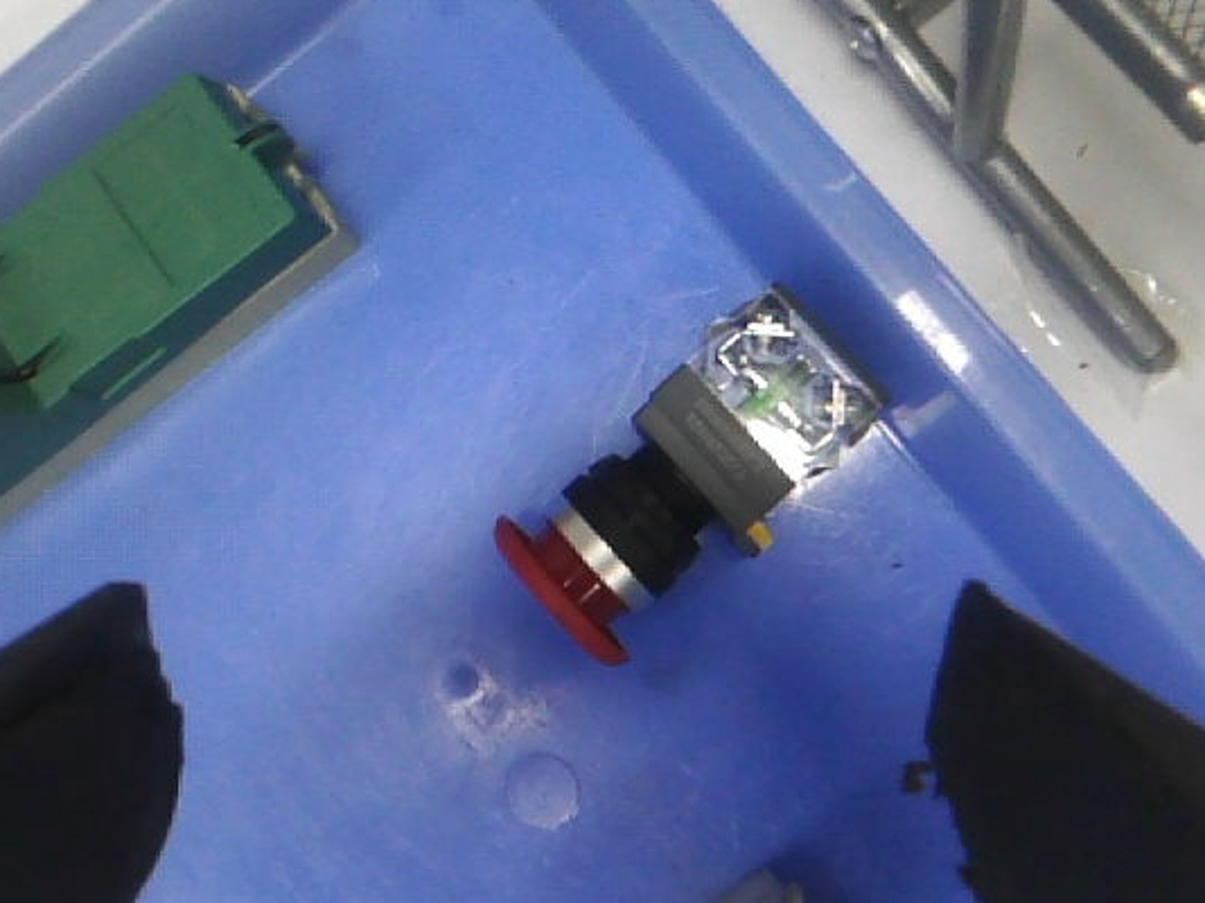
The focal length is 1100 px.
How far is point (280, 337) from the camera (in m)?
0.260
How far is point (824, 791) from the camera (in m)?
0.233
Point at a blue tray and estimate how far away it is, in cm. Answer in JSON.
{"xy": [441, 811], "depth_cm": 24.3}
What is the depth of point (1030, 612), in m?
0.230
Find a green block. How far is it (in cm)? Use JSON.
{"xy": [1, 360], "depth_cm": 22.9}
